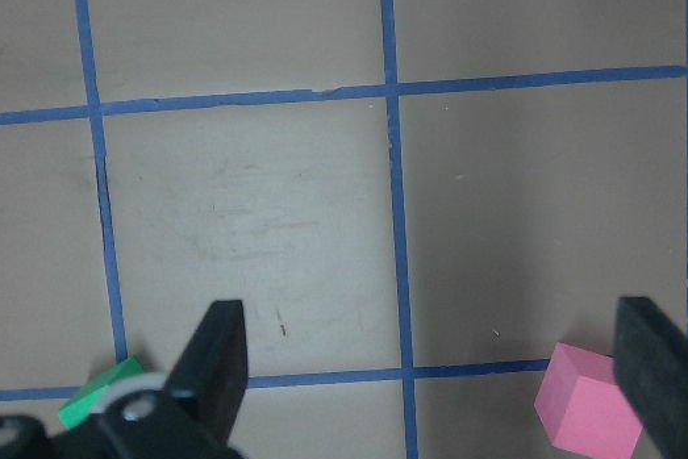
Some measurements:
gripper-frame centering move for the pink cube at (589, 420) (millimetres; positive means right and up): +134, -210
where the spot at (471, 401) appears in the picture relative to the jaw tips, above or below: below
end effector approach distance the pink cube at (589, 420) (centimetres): 26
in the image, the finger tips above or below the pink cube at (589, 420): above
